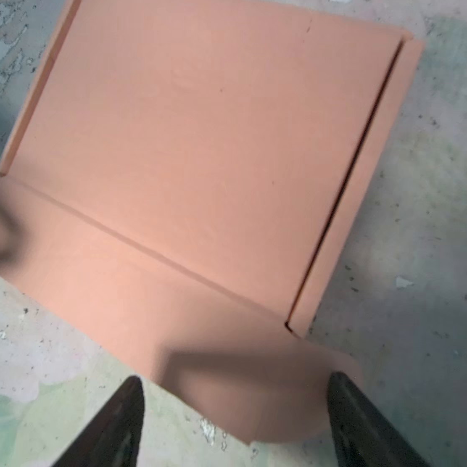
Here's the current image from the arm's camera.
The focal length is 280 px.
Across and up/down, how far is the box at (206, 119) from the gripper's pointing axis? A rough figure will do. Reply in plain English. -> The gripper should go 8 millimeters to the left and 73 millimeters up.
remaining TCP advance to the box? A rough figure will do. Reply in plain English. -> Approximately 53 millimeters.
